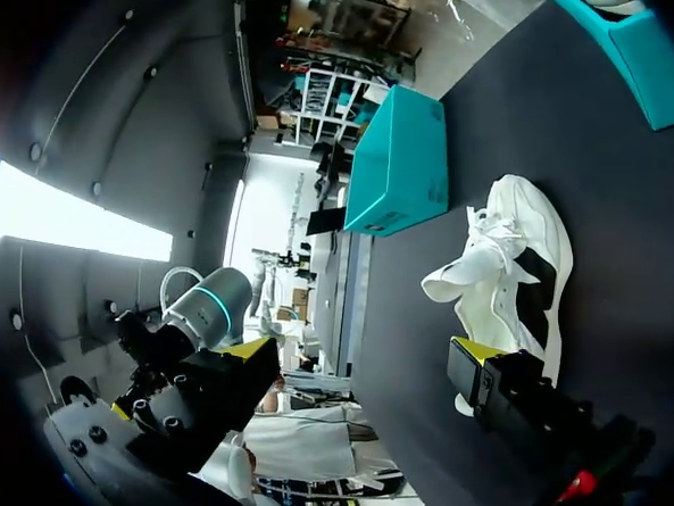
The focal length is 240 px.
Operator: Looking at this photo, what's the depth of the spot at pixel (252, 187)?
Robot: It's about 460.1 cm away.
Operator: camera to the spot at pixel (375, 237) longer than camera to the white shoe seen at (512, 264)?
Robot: yes
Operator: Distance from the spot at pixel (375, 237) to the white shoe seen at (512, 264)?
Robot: Close to 70.3 cm.
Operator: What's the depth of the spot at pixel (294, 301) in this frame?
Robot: 421.7 cm from the camera.
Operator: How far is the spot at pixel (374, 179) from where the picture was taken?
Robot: Approximately 80.7 cm.
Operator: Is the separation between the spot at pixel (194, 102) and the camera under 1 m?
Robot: no
